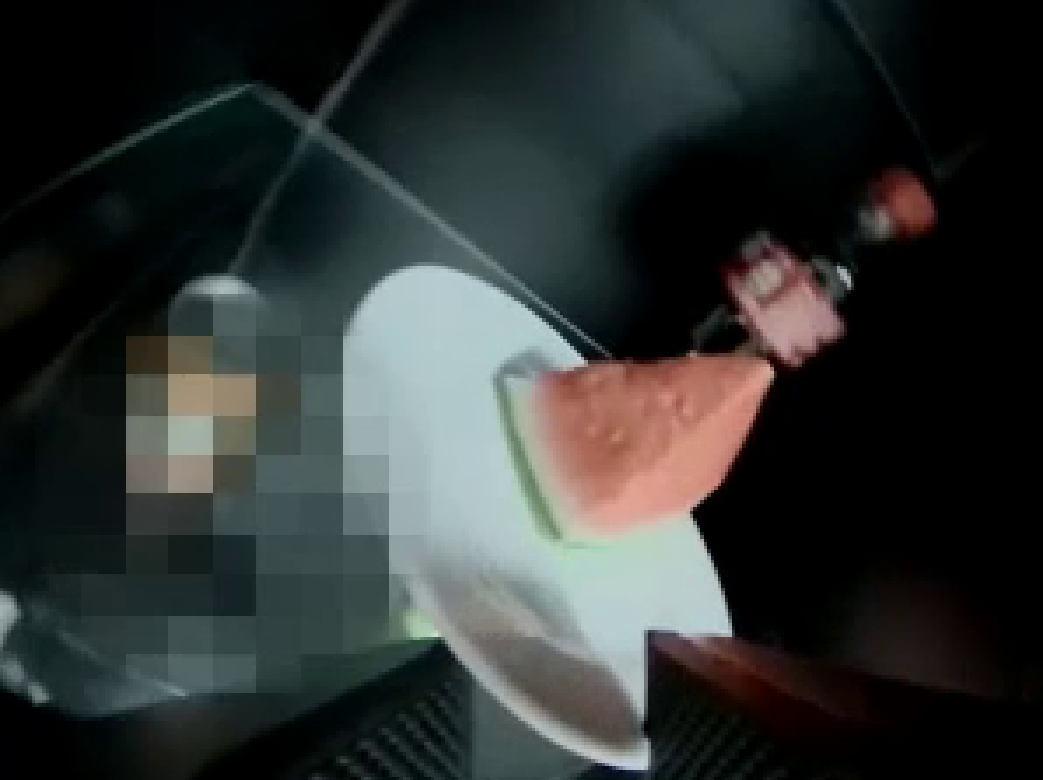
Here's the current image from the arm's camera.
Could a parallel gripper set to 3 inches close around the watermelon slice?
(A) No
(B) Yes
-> (B)
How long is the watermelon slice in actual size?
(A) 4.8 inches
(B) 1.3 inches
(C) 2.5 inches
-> (C)
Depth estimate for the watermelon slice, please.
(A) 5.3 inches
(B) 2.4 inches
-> (A)
